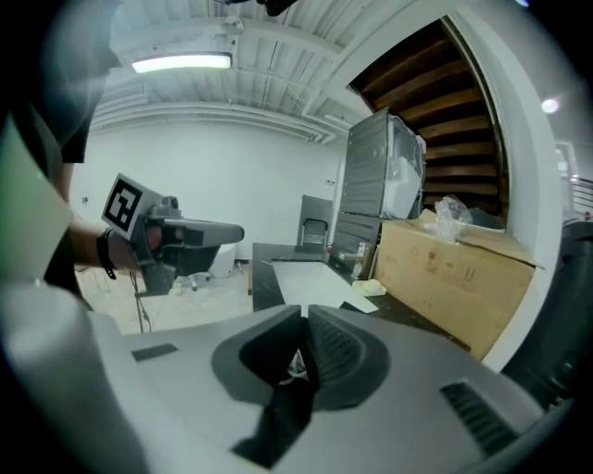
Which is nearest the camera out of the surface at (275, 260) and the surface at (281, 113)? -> The surface at (275, 260).
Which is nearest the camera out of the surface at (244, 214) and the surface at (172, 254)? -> The surface at (172, 254).
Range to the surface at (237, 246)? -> 7.8ft.
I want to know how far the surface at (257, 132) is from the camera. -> 7.1ft.
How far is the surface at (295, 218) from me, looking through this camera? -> 8.8ft.
